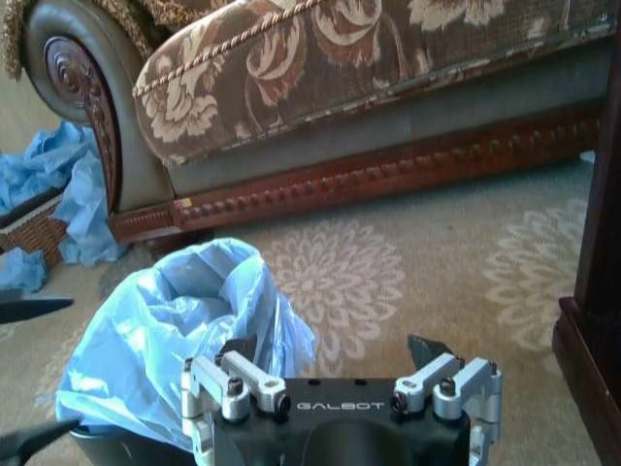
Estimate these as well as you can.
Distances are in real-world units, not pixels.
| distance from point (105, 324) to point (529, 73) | 80.5 centimeters |
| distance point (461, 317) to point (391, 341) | 13.1 centimeters |
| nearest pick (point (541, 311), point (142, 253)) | Point (541, 311) |
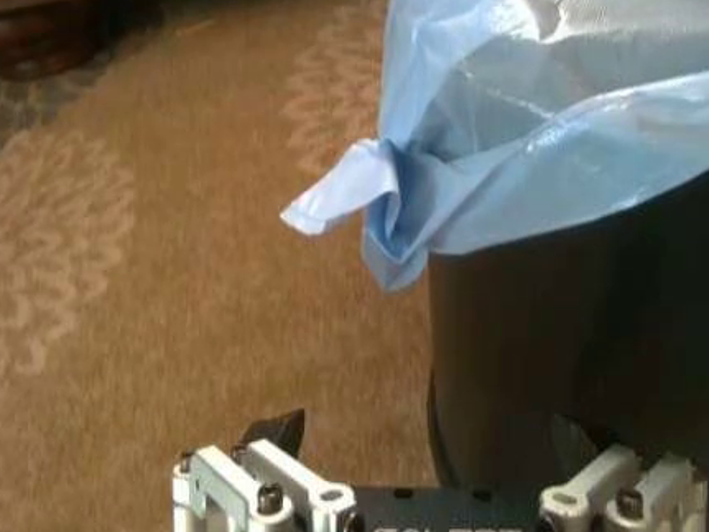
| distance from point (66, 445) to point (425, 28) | 38.8 centimeters |
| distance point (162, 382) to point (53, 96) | 43.4 centimeters |
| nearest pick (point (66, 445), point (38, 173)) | Point (66, 445) |
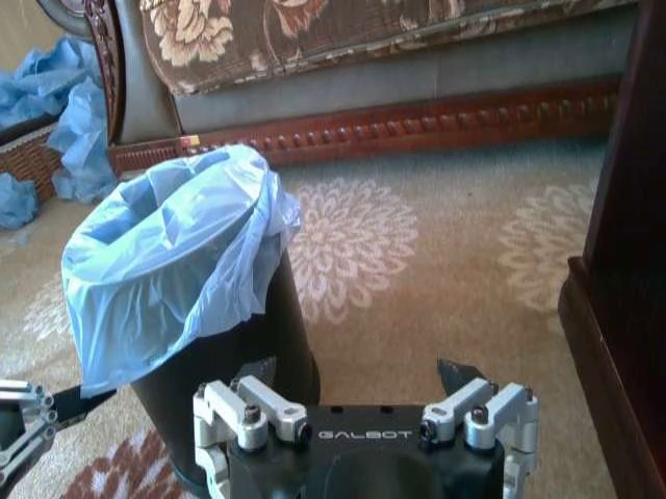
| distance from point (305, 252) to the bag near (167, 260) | 47.2 centimeters |
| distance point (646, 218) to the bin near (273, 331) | 46.2 centimeters |
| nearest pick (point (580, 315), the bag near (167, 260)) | The bag near (167, 260) |
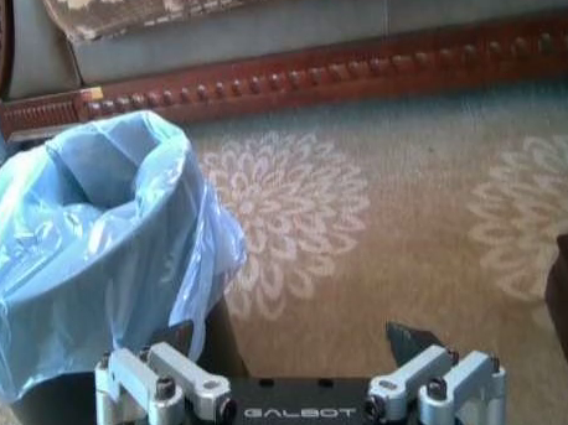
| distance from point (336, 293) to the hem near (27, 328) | 40.9 centimeters |
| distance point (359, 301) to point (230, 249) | 28.9 centimeters |
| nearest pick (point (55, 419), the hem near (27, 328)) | The hem near (27, 328) |
